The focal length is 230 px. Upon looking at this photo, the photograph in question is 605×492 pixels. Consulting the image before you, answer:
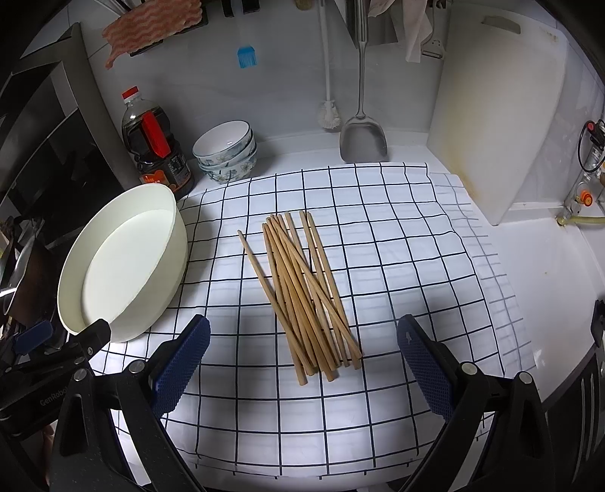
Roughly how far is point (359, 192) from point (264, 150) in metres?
0.235

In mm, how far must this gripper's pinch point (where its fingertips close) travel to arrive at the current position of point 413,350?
62

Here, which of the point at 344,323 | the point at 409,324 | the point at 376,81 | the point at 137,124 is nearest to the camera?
the point at 409,324

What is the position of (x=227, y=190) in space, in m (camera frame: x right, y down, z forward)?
(-0.138, -0.121, 0.391)

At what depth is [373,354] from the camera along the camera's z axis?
0.775ft

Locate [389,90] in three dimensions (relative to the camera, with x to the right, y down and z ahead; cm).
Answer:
(17.8, -35.0, 37.1)

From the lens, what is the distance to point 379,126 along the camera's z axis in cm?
37.7

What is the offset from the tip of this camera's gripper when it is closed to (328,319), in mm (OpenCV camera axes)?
(27, 35, 136)

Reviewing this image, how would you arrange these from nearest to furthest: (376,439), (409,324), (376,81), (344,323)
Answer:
(409,324) < (376,439) < (344,323) < (376,81)

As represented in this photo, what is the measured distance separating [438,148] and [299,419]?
57.0 centimetres

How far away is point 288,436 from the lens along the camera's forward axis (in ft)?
0.619

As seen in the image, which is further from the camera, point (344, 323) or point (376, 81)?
point (376, 81)

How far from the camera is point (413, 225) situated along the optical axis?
32.8cm

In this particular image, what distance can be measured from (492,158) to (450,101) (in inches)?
6.28

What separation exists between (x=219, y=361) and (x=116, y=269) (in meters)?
0.256

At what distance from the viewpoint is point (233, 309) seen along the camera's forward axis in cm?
28.2

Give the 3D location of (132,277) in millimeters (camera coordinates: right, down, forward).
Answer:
(-271, 31, 294)

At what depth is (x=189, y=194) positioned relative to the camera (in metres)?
0.422

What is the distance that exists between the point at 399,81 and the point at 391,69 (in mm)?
35

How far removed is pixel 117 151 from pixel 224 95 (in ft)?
0.910

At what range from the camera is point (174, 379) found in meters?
0.071

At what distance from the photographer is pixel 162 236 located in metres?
0.338

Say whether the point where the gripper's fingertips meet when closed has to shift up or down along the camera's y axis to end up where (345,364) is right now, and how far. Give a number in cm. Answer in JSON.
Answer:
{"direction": "down", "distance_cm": 7.8}

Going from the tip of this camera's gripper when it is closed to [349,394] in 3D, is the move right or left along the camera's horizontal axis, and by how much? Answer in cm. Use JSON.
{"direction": "right", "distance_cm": 4.7}

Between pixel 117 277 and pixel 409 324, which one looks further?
pixel 117 277

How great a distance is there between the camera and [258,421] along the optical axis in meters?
0.200
